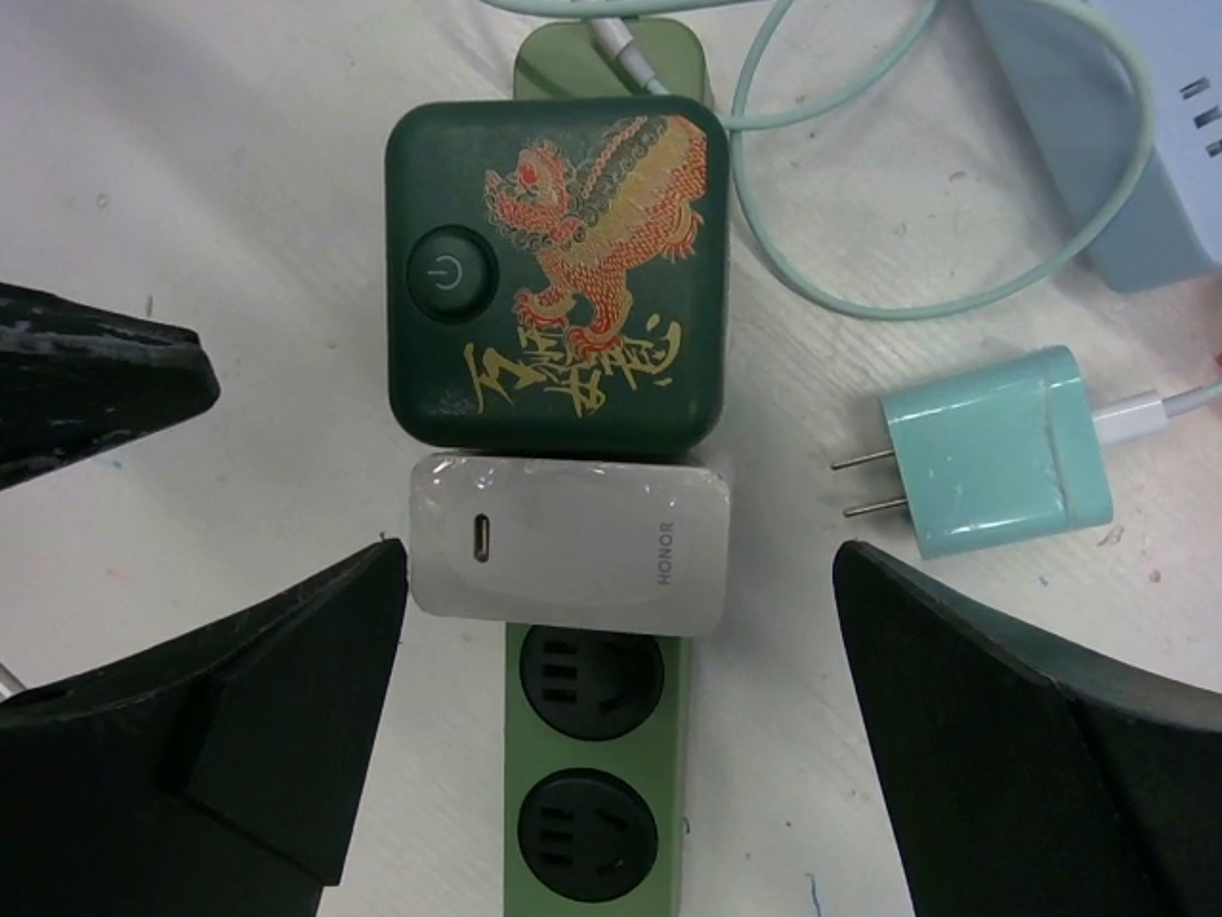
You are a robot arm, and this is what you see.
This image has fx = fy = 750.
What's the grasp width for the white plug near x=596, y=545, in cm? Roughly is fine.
3 cm
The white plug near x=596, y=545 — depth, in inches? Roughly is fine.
5 in
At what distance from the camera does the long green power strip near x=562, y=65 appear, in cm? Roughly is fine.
17 cm
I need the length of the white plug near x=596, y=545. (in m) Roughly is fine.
0.05 m
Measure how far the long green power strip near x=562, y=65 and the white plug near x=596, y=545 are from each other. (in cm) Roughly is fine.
12 cm
